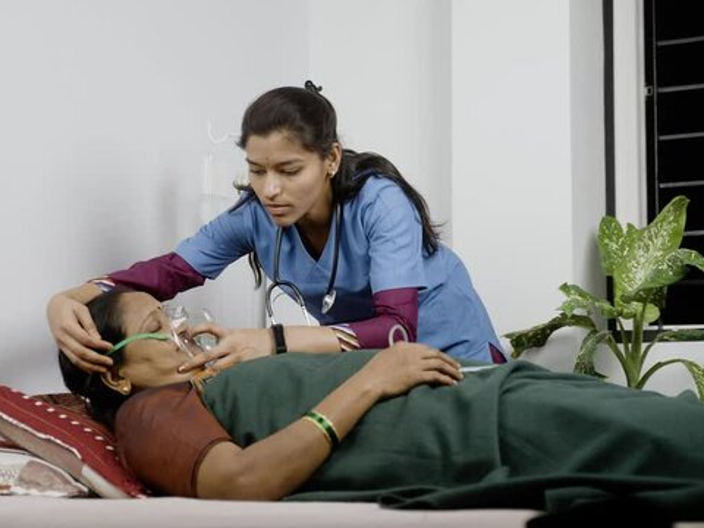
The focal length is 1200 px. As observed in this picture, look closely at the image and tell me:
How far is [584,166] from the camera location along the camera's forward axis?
3.65 metres

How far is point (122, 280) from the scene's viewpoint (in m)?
2.55

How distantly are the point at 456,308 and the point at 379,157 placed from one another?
39cm

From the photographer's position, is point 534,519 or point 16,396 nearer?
point 534,519

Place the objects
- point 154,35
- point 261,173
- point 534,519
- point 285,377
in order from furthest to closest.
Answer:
point 154,35 > point 261,173 > point 285,377 > point 534,519

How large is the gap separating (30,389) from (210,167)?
0.86m

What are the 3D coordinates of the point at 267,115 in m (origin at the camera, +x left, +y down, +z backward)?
(0.17, -0.30, -2.45)

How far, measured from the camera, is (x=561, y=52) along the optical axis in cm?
357

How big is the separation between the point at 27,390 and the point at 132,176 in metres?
0.63

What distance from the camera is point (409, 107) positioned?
377 centimetres

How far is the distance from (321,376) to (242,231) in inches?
33.8

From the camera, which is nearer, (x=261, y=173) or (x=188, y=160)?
(x=261, y=173)

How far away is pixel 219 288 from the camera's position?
330 centimetres

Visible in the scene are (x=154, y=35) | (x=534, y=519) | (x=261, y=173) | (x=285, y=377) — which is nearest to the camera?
(x=534, y=519)

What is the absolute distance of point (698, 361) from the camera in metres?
3.53

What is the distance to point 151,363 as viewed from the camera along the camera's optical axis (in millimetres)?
2104

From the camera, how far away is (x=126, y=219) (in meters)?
2.95

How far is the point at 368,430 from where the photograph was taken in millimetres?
1868

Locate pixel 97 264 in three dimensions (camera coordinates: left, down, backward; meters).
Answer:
(0.60, 0.00, -2.82)

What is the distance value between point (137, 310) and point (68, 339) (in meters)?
0.13

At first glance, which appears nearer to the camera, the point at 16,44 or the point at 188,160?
the point at 16,44

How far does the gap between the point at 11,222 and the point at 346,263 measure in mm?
733

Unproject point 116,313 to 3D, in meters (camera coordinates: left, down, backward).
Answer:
(0.42, 0.09, -2.14)
